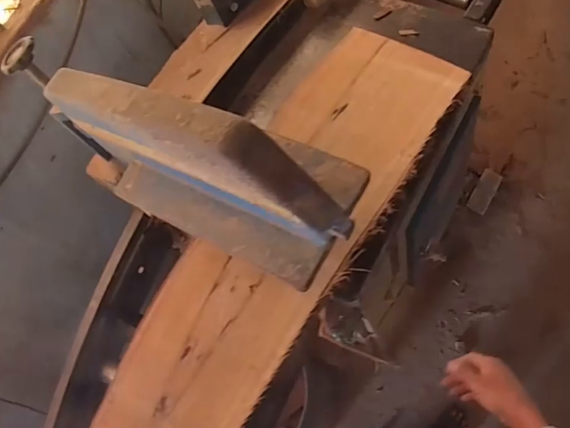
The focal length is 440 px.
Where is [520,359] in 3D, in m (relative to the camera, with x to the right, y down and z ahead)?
(0.832, 0.499, 1.348)

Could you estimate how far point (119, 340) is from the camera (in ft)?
2.654

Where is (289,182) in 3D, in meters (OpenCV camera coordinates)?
(0.004, -0.036, 0.504)

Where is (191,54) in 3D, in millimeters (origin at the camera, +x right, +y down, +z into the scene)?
(-243, -406, 1051)

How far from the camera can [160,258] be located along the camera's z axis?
2.937ft

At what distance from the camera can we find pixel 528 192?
1554 millimetres

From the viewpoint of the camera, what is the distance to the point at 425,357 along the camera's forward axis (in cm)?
139.8

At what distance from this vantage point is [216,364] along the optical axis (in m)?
0.654

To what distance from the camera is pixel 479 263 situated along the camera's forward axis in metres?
1.524

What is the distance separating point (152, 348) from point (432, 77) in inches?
26.72

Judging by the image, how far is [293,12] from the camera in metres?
0.899

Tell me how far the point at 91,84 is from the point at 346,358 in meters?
1.094

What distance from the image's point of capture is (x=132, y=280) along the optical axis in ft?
2.819

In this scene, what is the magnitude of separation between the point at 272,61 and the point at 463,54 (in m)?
0.397

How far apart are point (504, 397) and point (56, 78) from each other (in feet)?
2.643

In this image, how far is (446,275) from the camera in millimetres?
1555
